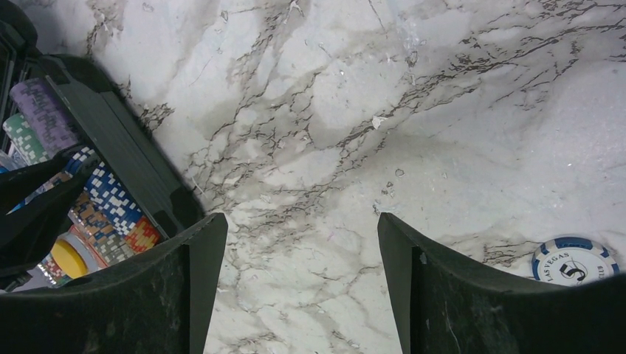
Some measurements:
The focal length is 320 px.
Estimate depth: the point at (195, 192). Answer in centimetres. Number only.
32.2
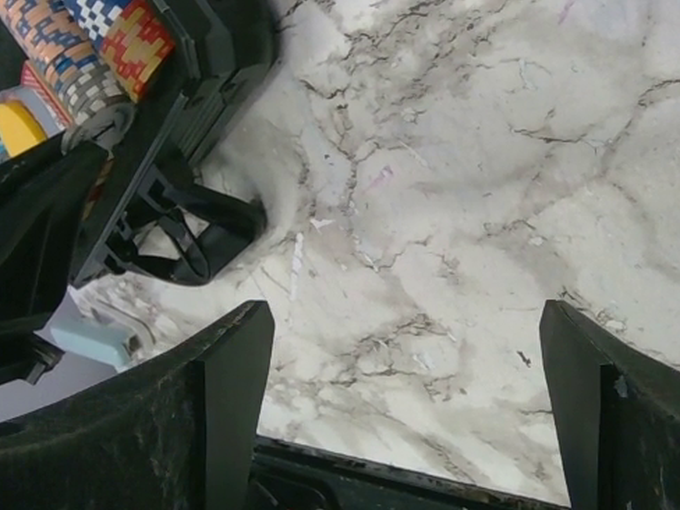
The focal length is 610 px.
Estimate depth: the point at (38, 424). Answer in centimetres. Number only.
8.6
